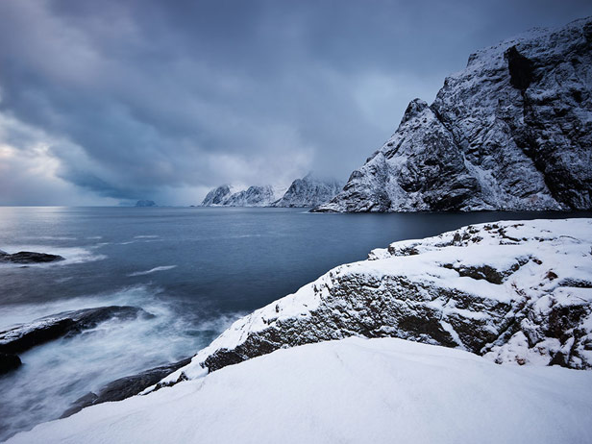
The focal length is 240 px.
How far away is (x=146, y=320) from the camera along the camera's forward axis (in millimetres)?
12976

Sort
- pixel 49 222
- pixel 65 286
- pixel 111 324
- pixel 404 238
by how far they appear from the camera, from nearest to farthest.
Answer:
1. pixel 111 324
2. pixel 65 286
3. pixel 404 238
4. pixel 49 222

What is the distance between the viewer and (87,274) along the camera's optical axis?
21057 mm

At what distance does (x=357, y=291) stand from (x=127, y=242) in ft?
141

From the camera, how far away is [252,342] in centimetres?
678

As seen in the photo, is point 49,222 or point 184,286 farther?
point 49,222

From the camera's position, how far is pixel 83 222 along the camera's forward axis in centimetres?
7279

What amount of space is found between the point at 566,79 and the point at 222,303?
118662mm

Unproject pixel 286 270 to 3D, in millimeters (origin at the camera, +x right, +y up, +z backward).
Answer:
(-909, -4601, -23319)

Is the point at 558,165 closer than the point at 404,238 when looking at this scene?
No

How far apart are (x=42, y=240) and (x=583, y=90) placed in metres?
138

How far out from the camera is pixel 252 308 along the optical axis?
49.6ft

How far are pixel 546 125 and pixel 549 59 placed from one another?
23097mm

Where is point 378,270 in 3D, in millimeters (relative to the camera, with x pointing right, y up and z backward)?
(2186, -1289, -6652)

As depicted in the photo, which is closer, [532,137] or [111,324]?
[111,324]

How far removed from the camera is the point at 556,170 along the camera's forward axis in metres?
76.2

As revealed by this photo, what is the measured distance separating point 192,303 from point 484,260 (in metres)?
15.4

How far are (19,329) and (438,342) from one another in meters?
15.7

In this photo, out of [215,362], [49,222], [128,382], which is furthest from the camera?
[49,222]

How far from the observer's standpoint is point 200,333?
12146mm

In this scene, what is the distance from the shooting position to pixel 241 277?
69.6 feet

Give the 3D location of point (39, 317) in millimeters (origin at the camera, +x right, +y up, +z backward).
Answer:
(-14472, -5380, -13107)

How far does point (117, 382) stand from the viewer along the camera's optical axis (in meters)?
8.26
